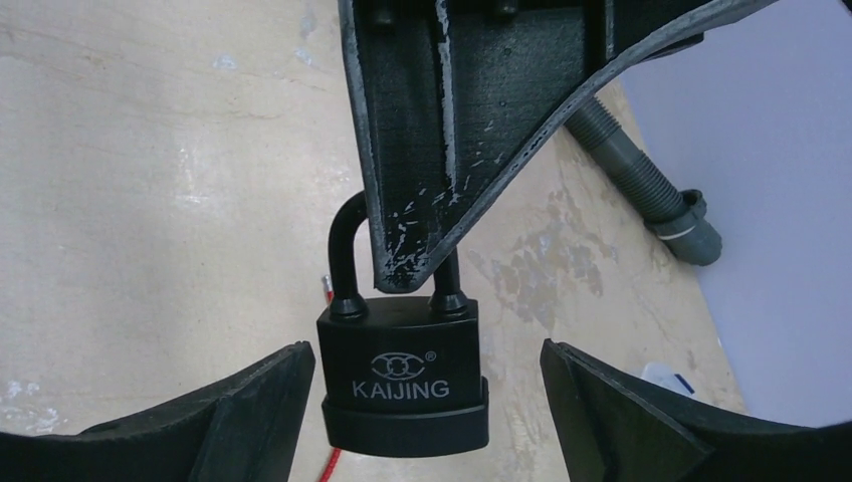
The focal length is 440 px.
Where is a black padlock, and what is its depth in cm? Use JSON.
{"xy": [406, 384], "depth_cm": 13.4}
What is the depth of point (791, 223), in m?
0.473
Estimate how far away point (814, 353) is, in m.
0.469
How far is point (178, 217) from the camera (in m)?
0.310
